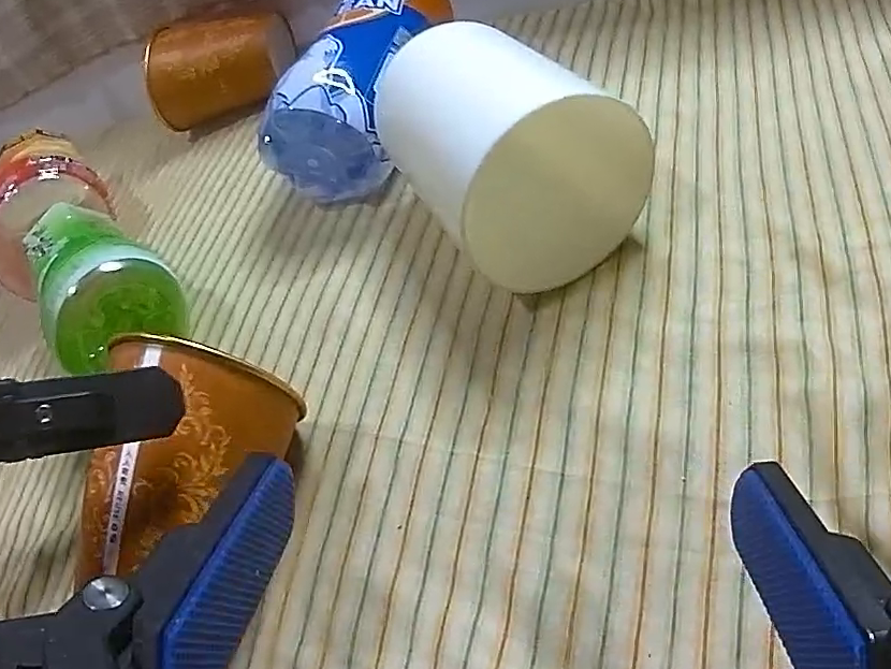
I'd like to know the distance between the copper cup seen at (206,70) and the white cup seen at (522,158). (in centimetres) 26.2 cm.
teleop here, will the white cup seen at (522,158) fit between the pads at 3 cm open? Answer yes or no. No.
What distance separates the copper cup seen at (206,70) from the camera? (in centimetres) 35.6 cm.
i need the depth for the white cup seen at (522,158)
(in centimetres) 19.4 cm.
